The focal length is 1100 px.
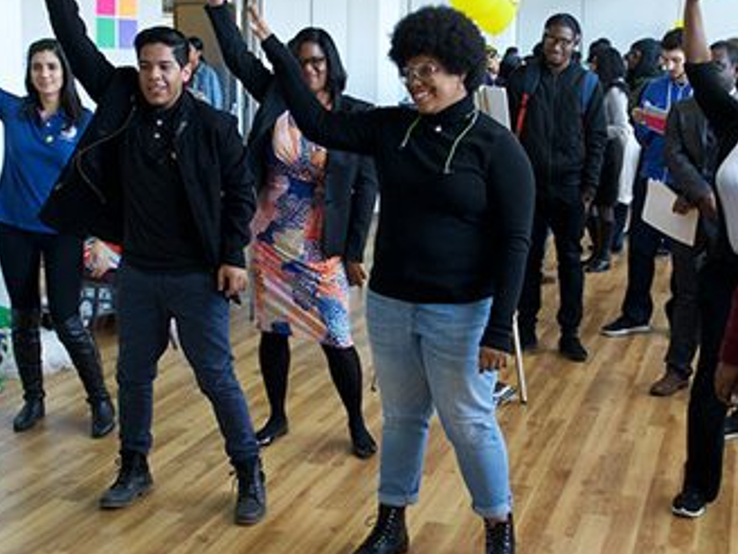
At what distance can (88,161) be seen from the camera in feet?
12.3

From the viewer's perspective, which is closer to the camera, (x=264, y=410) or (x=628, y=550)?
(x=628, y=550)

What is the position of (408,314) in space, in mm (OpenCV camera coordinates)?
(116, 105, 3222)

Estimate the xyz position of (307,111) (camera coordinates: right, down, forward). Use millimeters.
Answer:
(-187, -504, 3339)

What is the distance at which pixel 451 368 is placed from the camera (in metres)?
3.19

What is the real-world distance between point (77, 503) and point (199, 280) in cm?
95

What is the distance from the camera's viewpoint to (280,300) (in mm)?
4376

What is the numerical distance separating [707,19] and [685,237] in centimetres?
1265

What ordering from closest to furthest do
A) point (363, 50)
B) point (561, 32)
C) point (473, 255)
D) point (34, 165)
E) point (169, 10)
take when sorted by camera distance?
1. point (473, 255)
2. point (34, 165)
3. point (561, 32)
4. point (169, 10)
5. point (363, 50)

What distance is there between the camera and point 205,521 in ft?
12.7

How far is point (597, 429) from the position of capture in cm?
485

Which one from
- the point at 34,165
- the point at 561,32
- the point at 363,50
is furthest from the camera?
the point at 363,50

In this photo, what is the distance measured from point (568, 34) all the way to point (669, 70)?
1781 mm

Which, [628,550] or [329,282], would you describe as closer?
[628,550]

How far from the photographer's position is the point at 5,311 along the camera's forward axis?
579cm

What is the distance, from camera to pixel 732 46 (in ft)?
23.5

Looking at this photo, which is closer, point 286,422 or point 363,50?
point 286,422

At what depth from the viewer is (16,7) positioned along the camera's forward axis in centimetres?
570

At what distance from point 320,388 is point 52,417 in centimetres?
125

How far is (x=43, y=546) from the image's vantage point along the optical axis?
12.1ft

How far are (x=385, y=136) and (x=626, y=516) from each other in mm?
1661

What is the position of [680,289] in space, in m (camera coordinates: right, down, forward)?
(1.40, 0.05, 4.91)

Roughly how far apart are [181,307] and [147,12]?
14.8ft
